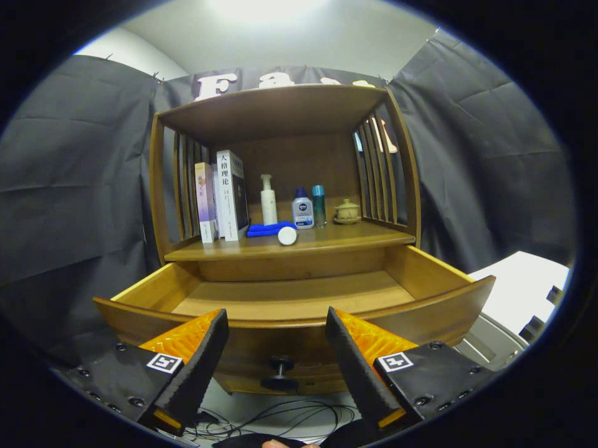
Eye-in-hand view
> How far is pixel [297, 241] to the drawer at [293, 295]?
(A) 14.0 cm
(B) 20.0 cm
(A)
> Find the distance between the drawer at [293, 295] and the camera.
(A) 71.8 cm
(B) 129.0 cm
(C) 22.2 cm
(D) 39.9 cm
(D)
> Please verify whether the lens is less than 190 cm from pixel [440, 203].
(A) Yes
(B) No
(A)
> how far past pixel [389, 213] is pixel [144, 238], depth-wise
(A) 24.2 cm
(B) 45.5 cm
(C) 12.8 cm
(A)
